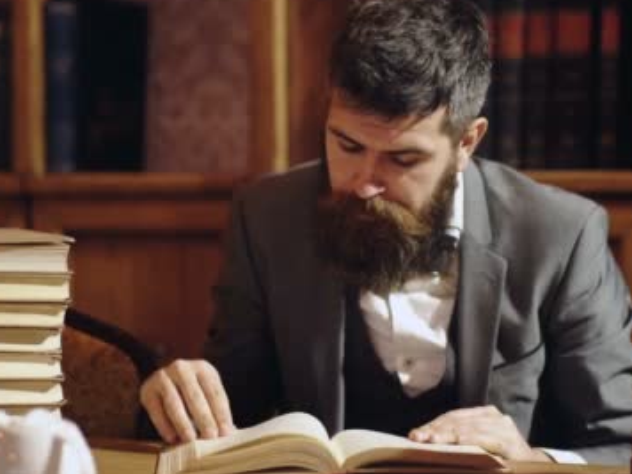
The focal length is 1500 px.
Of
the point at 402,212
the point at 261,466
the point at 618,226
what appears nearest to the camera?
the point at 261,466

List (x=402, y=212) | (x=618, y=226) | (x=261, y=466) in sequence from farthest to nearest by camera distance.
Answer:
1. (x=618, y=226)
2. (x=402, y=212)
3. (x=261, y=466)

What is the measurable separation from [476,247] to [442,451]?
0.66 m

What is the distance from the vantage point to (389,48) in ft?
6.74

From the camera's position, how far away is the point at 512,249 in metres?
2.21

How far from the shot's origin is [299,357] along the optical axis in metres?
2.20

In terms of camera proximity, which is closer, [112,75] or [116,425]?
[116,425]

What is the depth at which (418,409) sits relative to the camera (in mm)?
2190

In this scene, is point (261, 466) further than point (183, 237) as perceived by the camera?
No

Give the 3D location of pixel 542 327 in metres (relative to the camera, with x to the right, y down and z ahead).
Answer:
(0.33, 0.13, 2.20)

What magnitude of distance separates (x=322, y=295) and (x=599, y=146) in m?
0.69

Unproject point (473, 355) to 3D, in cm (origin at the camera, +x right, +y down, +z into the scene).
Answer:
(22, 17, 213)

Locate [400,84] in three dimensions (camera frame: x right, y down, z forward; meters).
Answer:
(0.12, -0.21, 2.05)

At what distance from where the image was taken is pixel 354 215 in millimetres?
2124

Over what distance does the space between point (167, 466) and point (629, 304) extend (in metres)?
0.96

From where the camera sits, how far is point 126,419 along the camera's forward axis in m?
2.18

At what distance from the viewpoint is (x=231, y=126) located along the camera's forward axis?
320 centimetres

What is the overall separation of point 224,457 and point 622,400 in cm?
73

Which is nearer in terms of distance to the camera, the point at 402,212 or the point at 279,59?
the point at 402,212

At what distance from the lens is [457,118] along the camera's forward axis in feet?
7.02

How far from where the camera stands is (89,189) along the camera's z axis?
9.50ft

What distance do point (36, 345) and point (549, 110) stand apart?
1.27 metres

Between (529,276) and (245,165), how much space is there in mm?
1152
